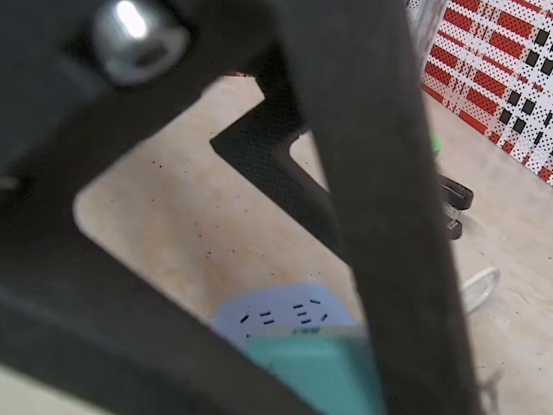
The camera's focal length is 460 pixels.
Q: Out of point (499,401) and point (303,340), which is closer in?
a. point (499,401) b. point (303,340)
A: b
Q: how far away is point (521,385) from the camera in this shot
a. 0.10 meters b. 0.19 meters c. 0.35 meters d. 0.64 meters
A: c
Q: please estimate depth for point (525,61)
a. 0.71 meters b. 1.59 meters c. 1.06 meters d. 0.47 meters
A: a
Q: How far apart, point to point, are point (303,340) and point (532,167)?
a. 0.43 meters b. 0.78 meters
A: b
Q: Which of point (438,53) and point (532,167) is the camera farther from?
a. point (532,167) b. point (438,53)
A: b
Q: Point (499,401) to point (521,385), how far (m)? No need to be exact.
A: 0.03 meters
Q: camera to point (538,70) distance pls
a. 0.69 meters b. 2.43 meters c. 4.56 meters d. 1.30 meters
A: a
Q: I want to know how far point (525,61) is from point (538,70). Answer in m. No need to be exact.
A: 0.03 meters
